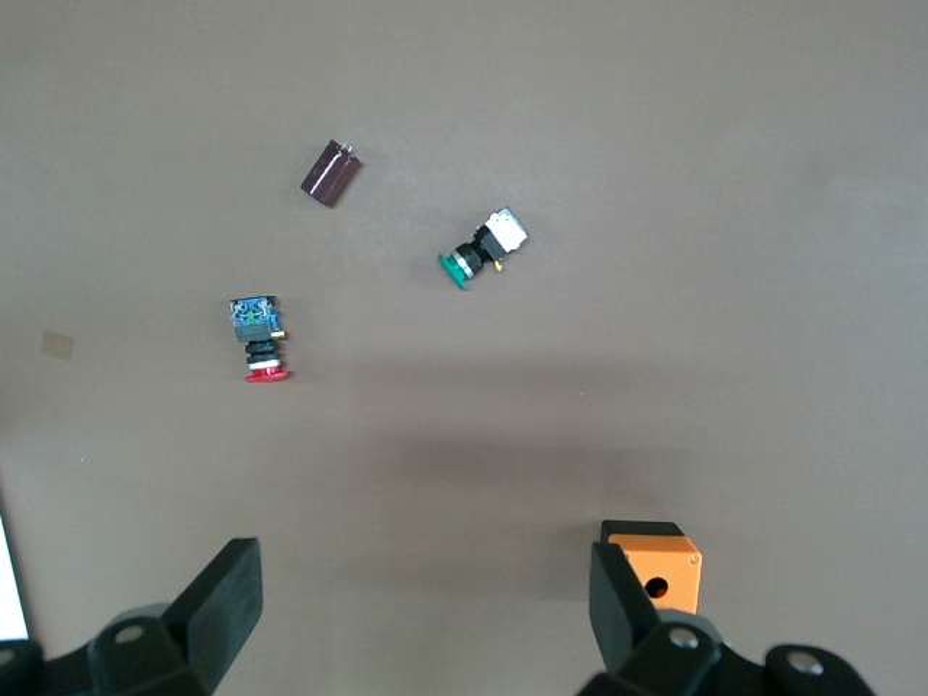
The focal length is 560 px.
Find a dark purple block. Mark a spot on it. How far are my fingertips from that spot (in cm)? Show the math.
Where the fingertips would meet: pixel (430, 554), depth: about 16.4 cm
Dark purple block: pixel (337, 166), depth: about 49.3 cm
Ahead = object depth - fingertip depth = 49.3 - 16.4 = 32.9 cm
Right of the fingertips: about -10.4 cm
Down from the fingertips: about -22.2 cm
Distance = sqrt(ahead^2 + right^2 + down^2) = sqrt(32.9^2 + (-10.4)^2 + (-22.2)^2) = 41.0 cm
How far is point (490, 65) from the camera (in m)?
0.498
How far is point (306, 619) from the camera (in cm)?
58.3
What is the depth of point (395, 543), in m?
0.569
